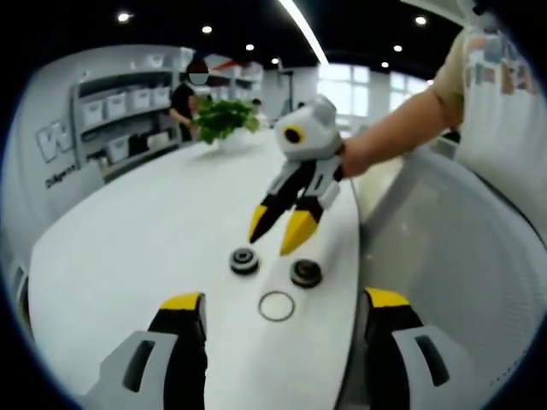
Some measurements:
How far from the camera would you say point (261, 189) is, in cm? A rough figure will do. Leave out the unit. 49
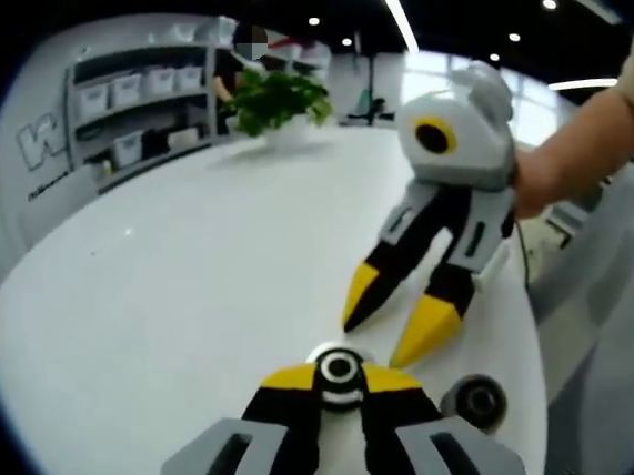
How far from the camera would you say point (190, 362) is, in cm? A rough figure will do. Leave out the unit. 14
